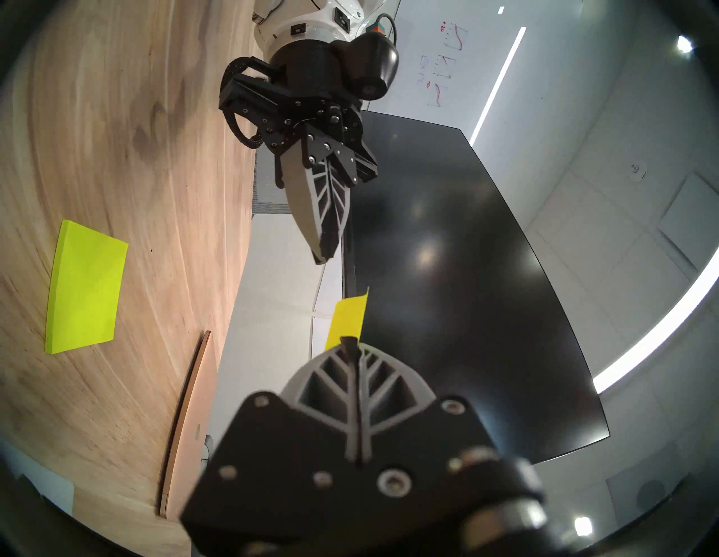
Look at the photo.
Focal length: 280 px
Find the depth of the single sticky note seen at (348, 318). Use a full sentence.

The camera's distance to the single sticky note seen at (348, 318) comes out to 161 millimetres.

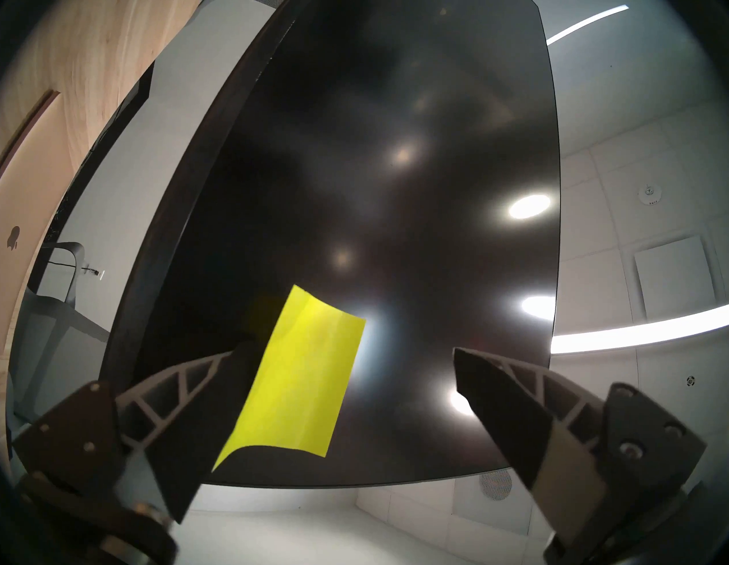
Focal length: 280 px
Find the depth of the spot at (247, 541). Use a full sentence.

The camera's distance to the spot at (247, 541) comes out to 1457 millimetres.

